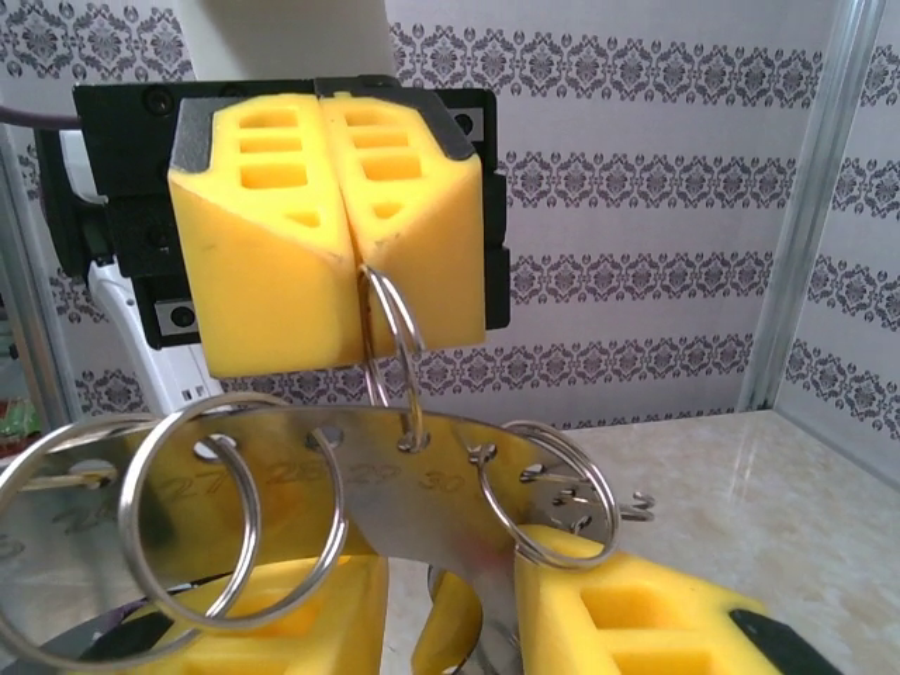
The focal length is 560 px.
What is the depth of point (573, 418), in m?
0.865
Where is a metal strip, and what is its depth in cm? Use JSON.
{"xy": [854, 28], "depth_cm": 70.6}
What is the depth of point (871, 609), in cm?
50.0
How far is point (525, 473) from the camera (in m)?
0.088
